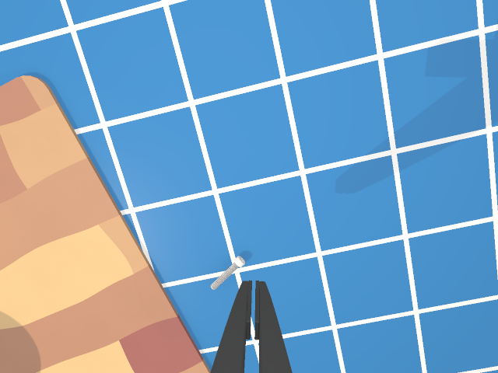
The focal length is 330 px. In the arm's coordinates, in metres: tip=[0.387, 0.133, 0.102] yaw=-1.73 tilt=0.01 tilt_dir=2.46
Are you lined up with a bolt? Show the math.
Bolt: pixel (228, 272)
Going straight down, the gripper lands at: (255, 241)
Offset right in the picture ≈ -0.015 m
Offset up in the picture ≈ -0.018 m
Picture right, in the arm's axes = (cos(yaw), sin(yaw)) = (cos(-1.73), sin(-1.73)) = (-0.159, -0.987)
Picture up, in the arm's axes = (-sin(yaw), cos(yaw)) = (0.987, -0.159)
Move = offset right × picture right + offset up × picture up = -0.015 × (-0.159, -0.987) + (-0.018) × (0.987, -0.159) = (-0.015, 0.018) m
Target = tip + move = (0.387, 0.133) + (-0.015, 0.018) = (0.372, 0.151) m
Distance to move = √((-0.015)² + 0.018²) = 0.023 m
Lined up (within 0.02 m)? 0.023 ≥ 0.02, so no
